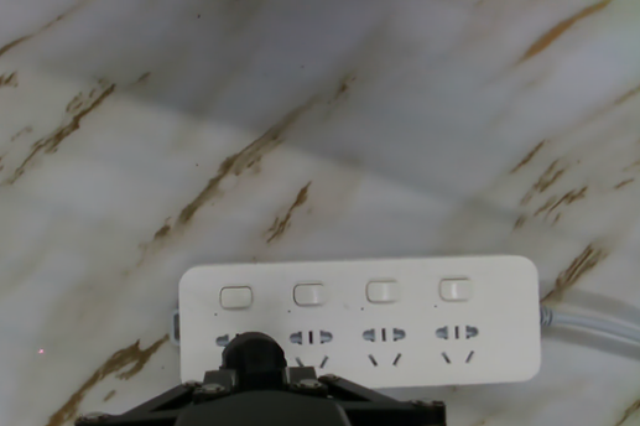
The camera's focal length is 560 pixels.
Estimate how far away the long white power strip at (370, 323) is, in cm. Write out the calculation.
Actual size ≈ 20.3 cm
Edges: (180, 329), (539, 318)
Size in pixels = √((539 - 180)² + (329 - 318)²) = 359 px
Depth = focal length × actual size / size in pixels = 560 × 20.3 / 359 = 31.7 cm
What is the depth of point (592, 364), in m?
0.348
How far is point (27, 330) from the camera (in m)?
0.335
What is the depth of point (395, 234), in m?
0.345
